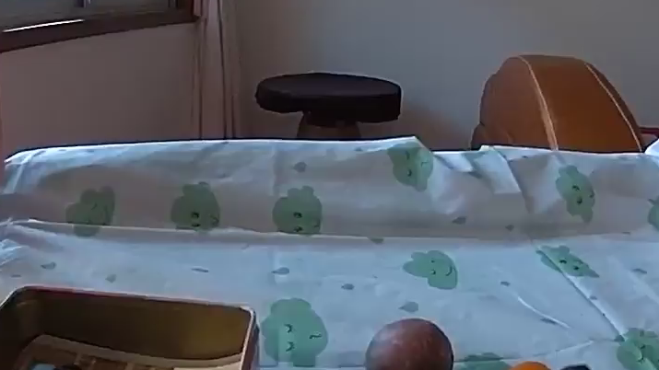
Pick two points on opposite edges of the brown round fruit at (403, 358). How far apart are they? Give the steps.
Real span ≈ 4.5 cm
Edges: (366, 362), (451, 353)
Span in the image = √((451 − 366)² + (362 − 353)²) = 85 px
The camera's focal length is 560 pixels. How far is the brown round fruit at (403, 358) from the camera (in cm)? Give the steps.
Distance = focal length × real span / span in the image = 560 × 4.5 / 85 = 29.6 cm
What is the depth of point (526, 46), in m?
2.38
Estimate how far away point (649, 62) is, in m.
2.25
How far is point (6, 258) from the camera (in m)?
0.42
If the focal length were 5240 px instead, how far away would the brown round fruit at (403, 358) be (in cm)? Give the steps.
Distance = focal length × real span / span in the image = 5240 × 4.5 / 85 = 277.4 cm
